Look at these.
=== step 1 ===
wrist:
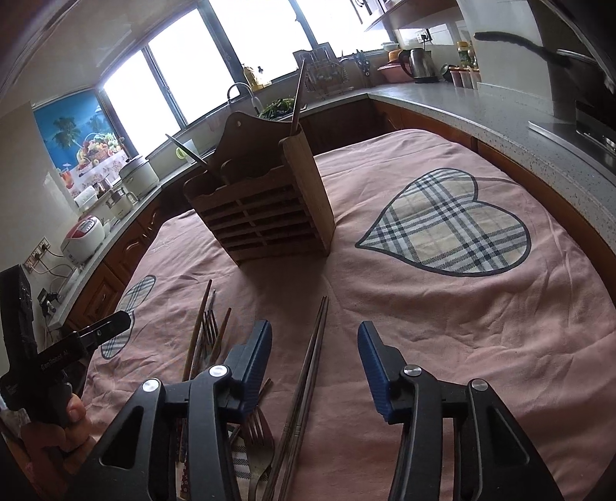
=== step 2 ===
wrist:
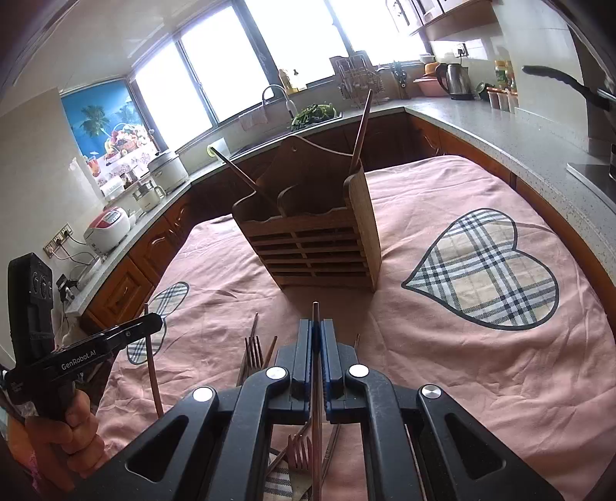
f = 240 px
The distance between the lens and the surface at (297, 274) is thirty-one centimetres.
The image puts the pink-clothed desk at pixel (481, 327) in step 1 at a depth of fifteen centimetres.
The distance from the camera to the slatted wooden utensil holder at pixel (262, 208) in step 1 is twenty-five centimetres.
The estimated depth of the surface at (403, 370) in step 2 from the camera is nineteen centimetres.
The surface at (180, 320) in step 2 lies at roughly thirty-seven centimetres from the camera.
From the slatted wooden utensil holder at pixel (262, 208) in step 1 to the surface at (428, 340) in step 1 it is twenty-one centimetres.
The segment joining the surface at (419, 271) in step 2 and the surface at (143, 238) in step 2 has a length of one hundred thirty centimetres.
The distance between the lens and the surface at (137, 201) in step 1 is one hundred thirty-five centimetres.
